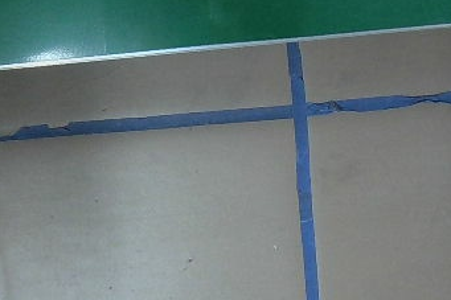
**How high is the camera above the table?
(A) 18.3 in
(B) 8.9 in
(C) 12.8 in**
(A) 18.3 in

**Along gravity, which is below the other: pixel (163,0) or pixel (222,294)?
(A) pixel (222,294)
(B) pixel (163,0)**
(A) pixel (222,294)

